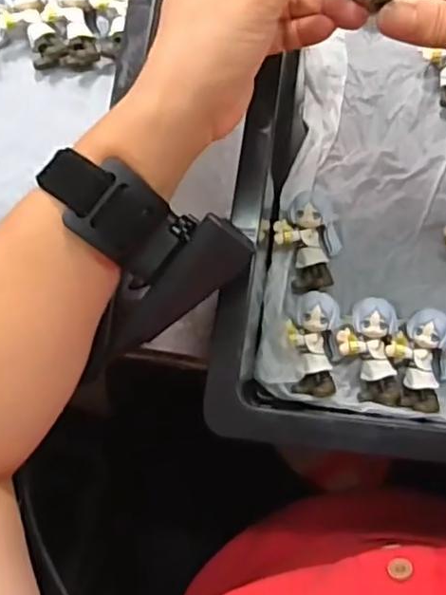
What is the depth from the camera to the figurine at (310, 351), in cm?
38.2
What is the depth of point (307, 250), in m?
0.38
